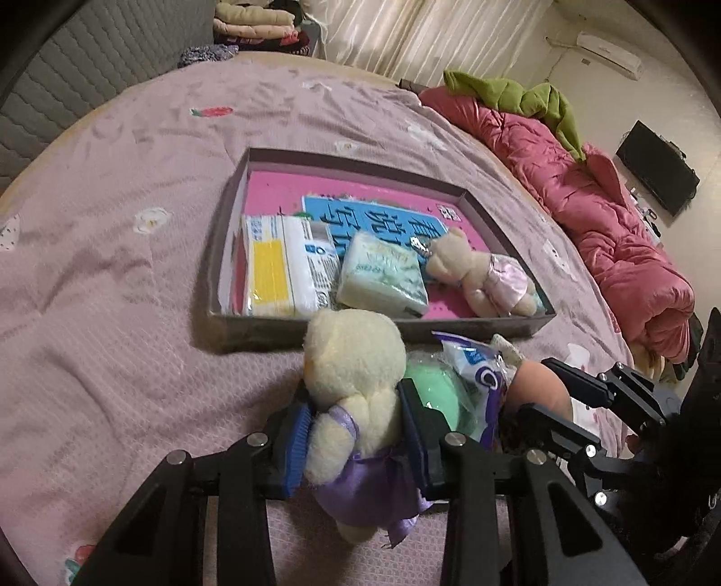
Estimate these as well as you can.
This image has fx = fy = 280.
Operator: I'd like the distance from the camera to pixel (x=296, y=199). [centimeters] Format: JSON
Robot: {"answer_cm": 25.3}
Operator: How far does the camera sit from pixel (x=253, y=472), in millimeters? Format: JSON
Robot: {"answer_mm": 65}
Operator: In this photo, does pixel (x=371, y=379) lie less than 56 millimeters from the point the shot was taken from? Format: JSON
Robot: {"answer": false}
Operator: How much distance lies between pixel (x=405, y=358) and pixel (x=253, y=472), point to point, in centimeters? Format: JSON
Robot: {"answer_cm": 7.5}
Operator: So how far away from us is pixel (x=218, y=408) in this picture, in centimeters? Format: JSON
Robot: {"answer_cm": 12.4}
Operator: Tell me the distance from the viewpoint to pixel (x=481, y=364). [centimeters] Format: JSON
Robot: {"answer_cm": 13.3}
